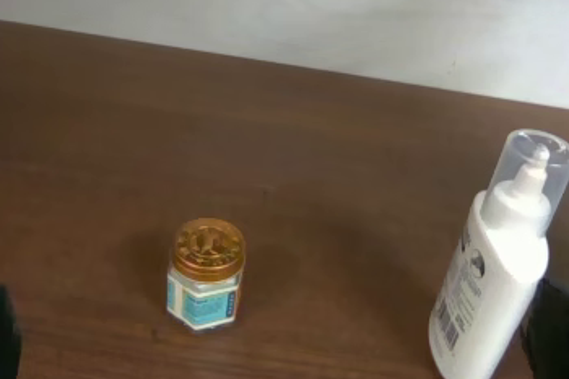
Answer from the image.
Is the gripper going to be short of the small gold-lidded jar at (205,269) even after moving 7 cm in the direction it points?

Yes.

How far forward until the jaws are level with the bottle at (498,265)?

~11.0 cm.

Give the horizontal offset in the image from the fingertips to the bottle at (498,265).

Right by 9.8 cm.

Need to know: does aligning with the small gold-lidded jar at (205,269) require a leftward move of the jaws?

Yes.

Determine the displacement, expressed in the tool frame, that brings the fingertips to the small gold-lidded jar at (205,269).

Left by 3.6 cm, down by 11.2 cm, forward by 13.7 cm.

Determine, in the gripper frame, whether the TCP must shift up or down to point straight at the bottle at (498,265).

Down.

